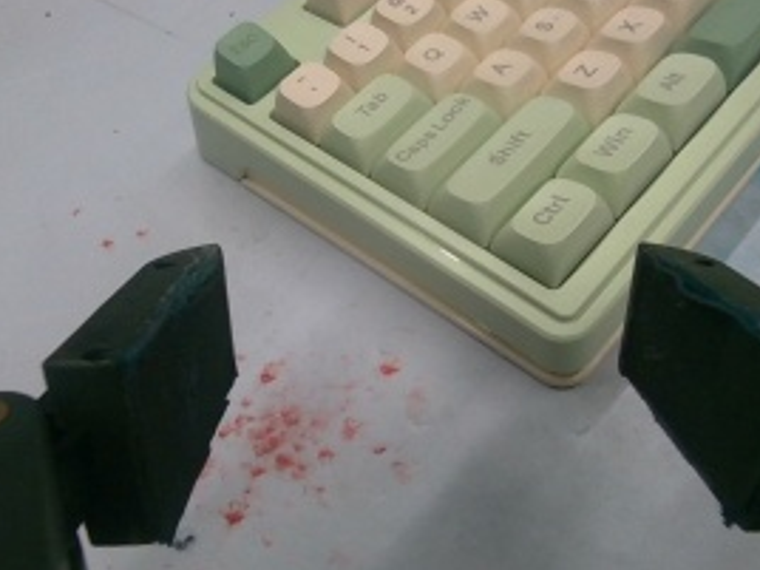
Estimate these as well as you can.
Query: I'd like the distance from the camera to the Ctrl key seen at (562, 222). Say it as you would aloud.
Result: five inches
